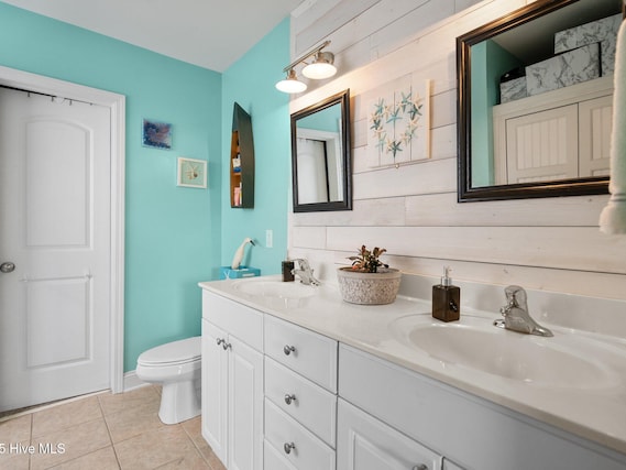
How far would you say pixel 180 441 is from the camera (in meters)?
1.80

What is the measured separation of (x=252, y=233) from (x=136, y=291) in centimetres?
95

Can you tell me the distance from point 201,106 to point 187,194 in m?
0.73

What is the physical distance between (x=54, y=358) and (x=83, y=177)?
1.21 meters

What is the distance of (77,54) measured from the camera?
2.15 m

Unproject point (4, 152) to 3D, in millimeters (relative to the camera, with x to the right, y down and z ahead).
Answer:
(-1850, -496, 1976)

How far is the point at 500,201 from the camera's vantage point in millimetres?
1059

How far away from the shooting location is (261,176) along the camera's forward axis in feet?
7.43

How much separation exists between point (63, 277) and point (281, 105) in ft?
6.00

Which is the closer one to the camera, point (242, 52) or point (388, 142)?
point (388, 142)

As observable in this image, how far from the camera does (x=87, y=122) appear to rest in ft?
7.33

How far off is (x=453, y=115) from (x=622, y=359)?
2.86 ft

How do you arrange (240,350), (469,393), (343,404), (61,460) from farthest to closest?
1. (61,460)
2. (240,350)
3. (343,404)
4. (469,393)

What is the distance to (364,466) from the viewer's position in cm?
82

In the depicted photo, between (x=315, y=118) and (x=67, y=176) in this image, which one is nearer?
(x=315, y=118)

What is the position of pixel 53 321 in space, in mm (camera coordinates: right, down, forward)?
(-1701, 569, 2152)

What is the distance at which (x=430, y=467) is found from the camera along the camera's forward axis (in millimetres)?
682

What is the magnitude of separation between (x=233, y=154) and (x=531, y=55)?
6.29 feet

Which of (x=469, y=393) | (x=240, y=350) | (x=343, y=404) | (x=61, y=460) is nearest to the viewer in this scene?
(x=469, y=393)

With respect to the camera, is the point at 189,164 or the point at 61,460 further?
the point at 189,164

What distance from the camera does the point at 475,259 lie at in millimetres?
1128

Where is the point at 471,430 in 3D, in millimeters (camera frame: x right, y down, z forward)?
(301, 372, 615)

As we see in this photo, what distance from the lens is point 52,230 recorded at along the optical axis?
7.00ft
